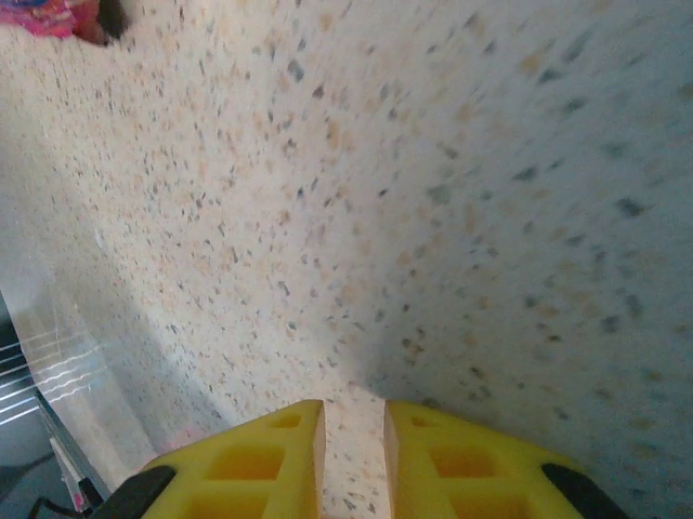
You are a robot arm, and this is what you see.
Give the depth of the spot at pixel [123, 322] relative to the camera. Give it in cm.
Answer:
21.7
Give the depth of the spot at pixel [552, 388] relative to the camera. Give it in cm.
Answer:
6.8
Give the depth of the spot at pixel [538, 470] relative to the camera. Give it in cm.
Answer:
6.1
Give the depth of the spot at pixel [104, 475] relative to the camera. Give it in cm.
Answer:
41.4
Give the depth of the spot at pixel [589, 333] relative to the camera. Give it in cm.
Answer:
6.2
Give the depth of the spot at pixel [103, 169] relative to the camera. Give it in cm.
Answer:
17.4
